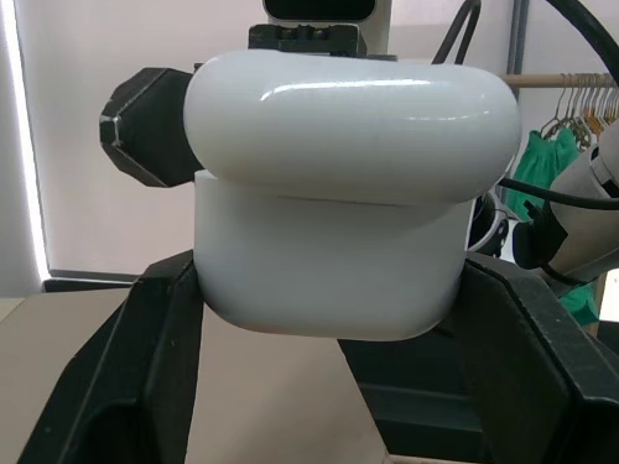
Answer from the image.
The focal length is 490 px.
the point at (447, 249) further than 22 centimetres from cam
(Y/N)
N

what is distance of the point at (254, 281) to the camera
9.0 centimetres

Give me the depth of the point at (212, 113).
7.2 centimetres

What distance separates the point at (492, 207) from the point at (212, 113)?
26.7 centimetres

Tell me the distance between the camera and the point at (516, 61).
110.5 centimetres

How far from the camera would you say the point at (492, 207) is?
30.7 centimetres

What's the camera depth reading for the point at (450, 155)?
7.1 centimetres

